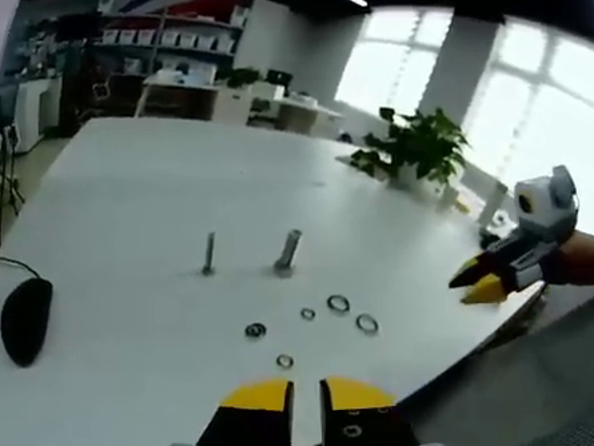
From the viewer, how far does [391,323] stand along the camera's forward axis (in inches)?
14.83

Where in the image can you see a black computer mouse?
(23, 322)

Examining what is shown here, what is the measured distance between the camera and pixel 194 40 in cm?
426.6

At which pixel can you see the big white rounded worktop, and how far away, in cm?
(124, 196), 46.1 cm

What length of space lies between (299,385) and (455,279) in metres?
0.22

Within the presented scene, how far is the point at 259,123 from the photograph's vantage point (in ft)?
13.57

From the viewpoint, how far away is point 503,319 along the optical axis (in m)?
0.47

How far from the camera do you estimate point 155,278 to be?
0.32 meters

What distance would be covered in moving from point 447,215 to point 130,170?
106.4 cm

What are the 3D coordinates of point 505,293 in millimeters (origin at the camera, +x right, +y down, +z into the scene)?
(227, 69, 240)

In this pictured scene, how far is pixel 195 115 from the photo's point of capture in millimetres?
3822

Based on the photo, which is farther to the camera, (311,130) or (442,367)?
(311,130)

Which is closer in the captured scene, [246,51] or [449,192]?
[449,192]

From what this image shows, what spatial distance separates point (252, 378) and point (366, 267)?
0.30 m

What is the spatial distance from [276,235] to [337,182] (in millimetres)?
430

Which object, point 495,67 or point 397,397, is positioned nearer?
point 397,397

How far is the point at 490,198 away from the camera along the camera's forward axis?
1082mm

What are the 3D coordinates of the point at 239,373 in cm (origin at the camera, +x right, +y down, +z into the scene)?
(-5.9, 14.9, 25.0)

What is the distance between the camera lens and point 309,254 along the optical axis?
47.1 cm
